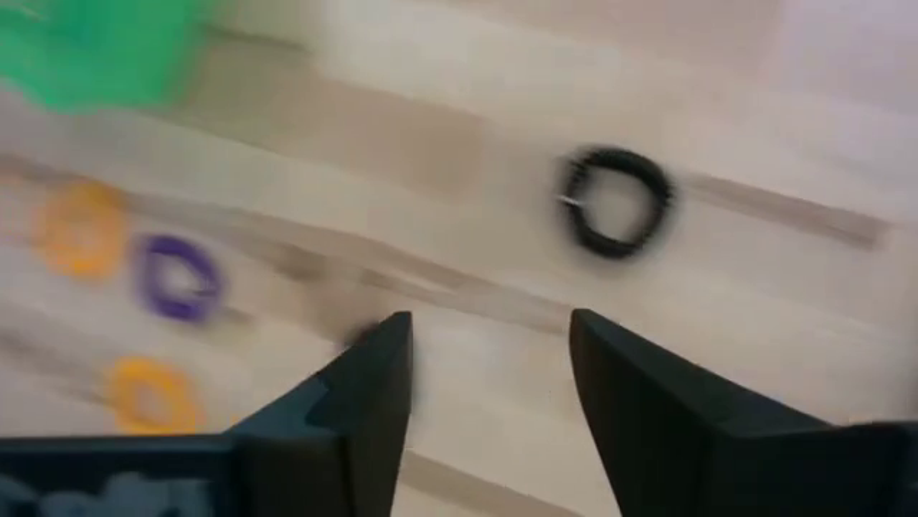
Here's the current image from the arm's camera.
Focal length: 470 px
- If the purple spring keychain @ (164,249) slid a bit rightward in the camera's view, would the room between it and the gripper become smaller or larger?
= smaller
- Where would the green basket @ (116,50) land, bottom or top, once the image is given a quarter-turn clockwise?
= top
- When shrinking the frame from the right edge only, which survives the crop longest, the purple spring keychain @ (164,249) or the black spring keychain @ (623,162)?
= the purple spring keychain
- For a narrow frame that holds only half the photo, right or left, which half should go in so the part of the green basket @ (116,50) is excluded?
= right
